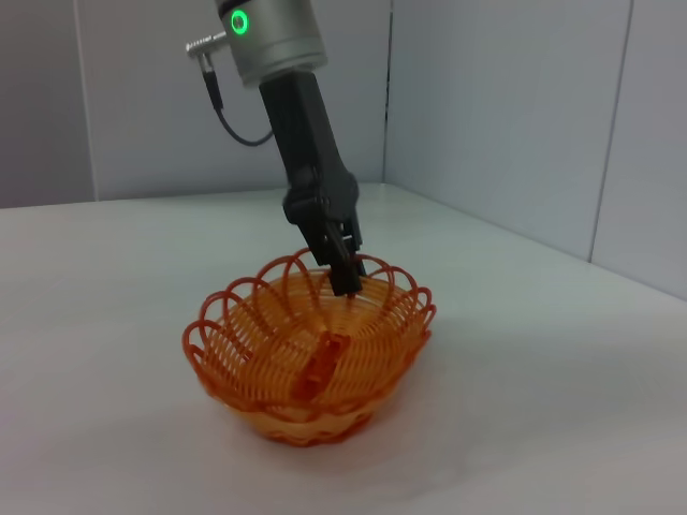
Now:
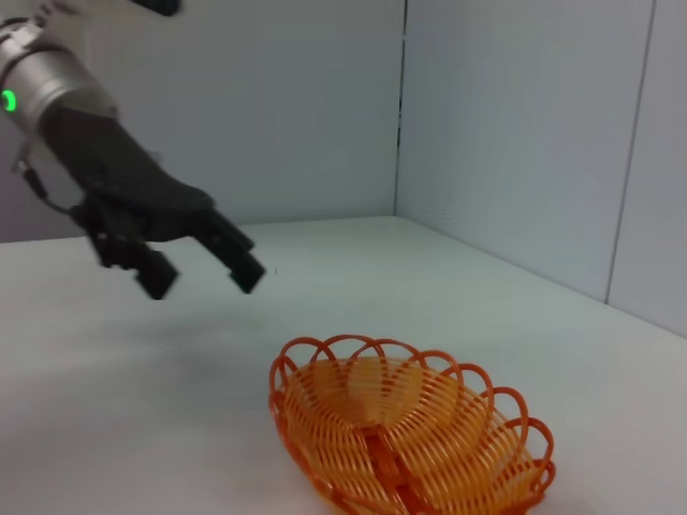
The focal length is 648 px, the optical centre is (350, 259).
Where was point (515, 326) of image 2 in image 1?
[501, 283]
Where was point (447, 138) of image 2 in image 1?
[435, 105]
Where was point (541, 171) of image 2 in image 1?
[527, 134]
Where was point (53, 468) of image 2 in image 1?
[61, 411]
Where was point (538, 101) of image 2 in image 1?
[524, 65]
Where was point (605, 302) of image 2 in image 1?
[589, 260]
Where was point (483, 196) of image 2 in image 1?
[471, 161]
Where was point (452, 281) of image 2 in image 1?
[440, 243]
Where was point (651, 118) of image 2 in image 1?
[633, 80]
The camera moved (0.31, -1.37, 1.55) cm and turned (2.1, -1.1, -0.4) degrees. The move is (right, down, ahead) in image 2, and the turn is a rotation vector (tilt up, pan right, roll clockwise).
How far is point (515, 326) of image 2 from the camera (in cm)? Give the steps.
In image 1: (501, 283)
Lens distortion: small
With the camera's turn undone = (501, 283) rotated by (-2.1, 1.1, 0.4) degrees = (514, 308)
Parallax in y = 308 − 326 = -18 px
Pixels from centre = 308 − 259 = 49 px
Depth = (focal length × move down − pixels from centre × move ahead) / parallax = (648 × (-1.37) − 49 × 1.55) / (-18) = (-887.76 − 75.95) / (-18) = -963.71 / (-18) = 53.5 cm
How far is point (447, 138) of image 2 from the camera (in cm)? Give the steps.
In image 1: (435, 105)
Lens distortion: small
With the camera's turn undone = (435, 105) rotated by (-2.1, 1.1, 0.4) degrees = (448, 130)
Parallax in y = 130 − 138 = -8 px, too small to triangulate
Estimated depth ≈ 81.0 cm
